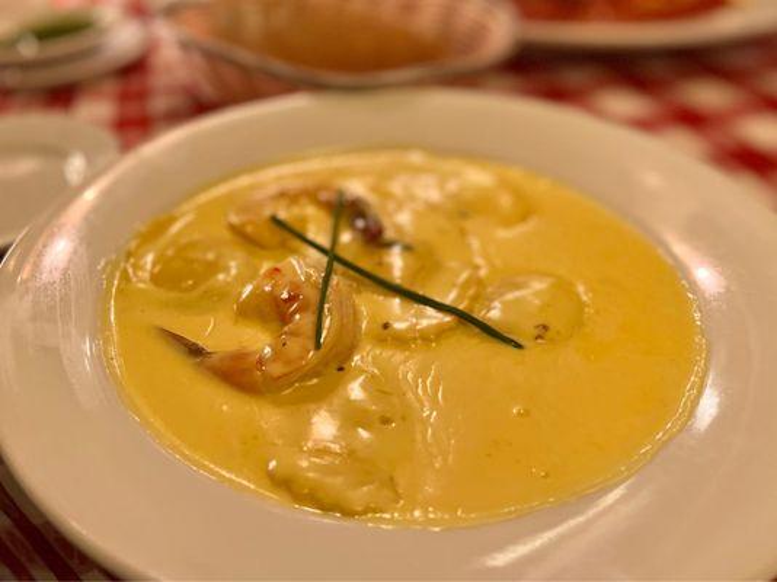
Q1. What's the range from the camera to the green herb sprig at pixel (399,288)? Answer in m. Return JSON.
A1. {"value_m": 0.364}

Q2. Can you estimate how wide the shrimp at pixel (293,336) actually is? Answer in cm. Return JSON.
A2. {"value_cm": 3.2}

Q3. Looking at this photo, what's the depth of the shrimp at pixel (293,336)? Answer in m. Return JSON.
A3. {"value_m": 0.344}

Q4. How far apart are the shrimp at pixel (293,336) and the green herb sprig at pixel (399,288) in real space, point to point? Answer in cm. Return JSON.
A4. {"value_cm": 3.9}

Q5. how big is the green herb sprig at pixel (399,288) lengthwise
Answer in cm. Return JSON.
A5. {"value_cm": 8.4}

